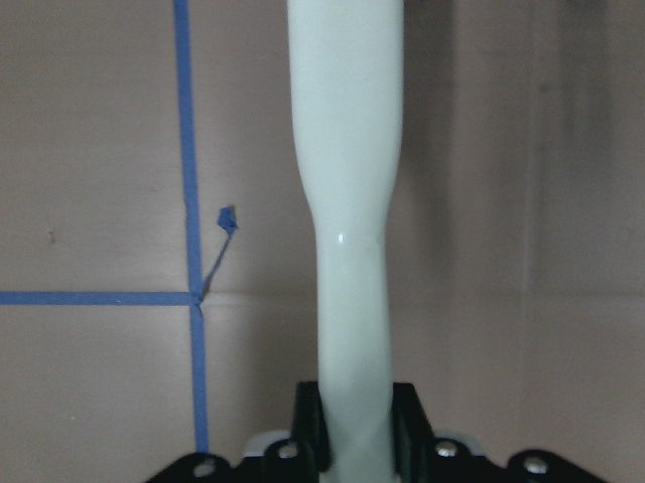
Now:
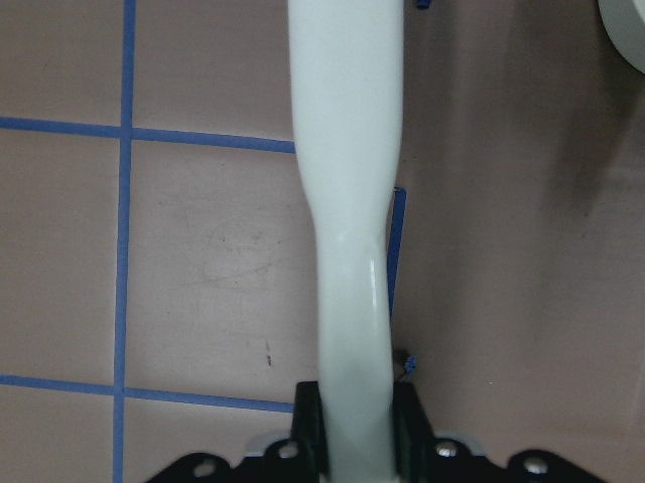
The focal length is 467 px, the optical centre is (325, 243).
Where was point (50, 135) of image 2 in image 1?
out of view
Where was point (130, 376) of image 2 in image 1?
out of view
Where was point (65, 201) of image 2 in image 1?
out of view
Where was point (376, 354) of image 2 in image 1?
moved
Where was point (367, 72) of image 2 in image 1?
moved
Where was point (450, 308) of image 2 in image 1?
hidden
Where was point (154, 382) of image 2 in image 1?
out of view
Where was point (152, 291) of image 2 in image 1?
out of view
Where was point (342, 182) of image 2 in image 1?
moved
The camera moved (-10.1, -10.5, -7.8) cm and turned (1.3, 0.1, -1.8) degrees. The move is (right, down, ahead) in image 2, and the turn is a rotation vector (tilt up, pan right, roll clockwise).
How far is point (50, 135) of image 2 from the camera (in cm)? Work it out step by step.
In image 1: out of view, so can't triangulate
Depth by eye ≈ 40.5 cm
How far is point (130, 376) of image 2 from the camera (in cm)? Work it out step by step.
In image 1: out of view, so can't triangulate
Depth by eye ≈ 43.6 cm
